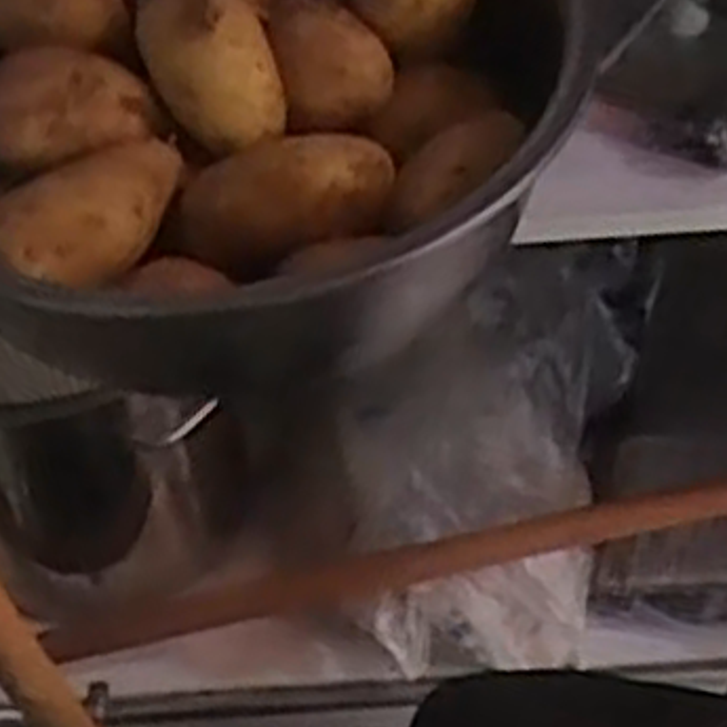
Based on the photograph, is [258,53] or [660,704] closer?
[660,704]

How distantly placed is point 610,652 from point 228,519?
0.334 metres

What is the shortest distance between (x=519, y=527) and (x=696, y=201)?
0.357 meters

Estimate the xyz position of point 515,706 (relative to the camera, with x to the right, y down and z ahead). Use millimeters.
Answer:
(69, 157, 655)

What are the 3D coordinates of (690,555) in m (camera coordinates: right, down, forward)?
(0.249, 0.146, 1.099)

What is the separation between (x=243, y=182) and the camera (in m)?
0.665

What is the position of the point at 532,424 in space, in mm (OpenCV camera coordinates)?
(124, 46, 1079)

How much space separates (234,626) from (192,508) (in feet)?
0.360

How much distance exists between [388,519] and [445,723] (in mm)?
500

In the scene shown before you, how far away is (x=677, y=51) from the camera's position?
874mm

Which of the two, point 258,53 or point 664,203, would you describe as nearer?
point 258,53

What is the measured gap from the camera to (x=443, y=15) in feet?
2.545

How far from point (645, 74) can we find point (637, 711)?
0.398 meters

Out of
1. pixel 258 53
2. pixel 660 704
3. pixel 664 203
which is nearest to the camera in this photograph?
pixel 660 704

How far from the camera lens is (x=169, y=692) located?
46.68 inches

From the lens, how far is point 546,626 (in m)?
1.133

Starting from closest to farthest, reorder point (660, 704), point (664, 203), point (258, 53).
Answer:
point (660, 704) < point (258, 53) < point (664, 203)

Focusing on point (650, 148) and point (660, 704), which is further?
point (650, 148)

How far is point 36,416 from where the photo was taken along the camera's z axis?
1.036 meters

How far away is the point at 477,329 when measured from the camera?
1.156m

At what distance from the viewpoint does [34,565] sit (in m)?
1.201

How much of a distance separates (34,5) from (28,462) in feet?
1.351

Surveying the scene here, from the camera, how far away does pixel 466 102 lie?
30.54 inches
